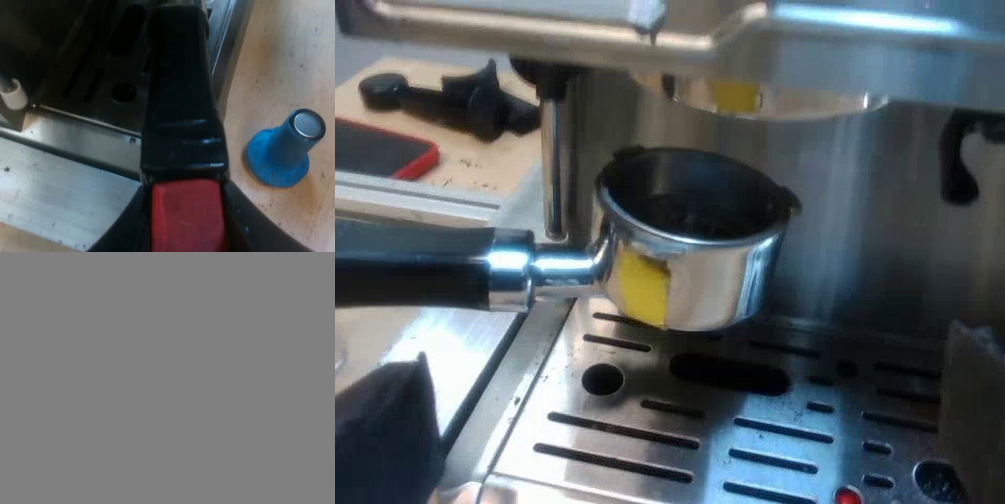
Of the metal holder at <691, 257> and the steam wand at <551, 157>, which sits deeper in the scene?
steam wand
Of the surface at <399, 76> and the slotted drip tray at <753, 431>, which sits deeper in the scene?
surface at <399, 76>
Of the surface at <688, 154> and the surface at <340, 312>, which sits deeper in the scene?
surface at <340, 312>
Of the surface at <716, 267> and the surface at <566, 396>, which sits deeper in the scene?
surface at <566, 396>
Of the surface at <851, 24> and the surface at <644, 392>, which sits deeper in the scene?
surface at <644, 392>
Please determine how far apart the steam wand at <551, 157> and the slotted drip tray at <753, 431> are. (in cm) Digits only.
15.1
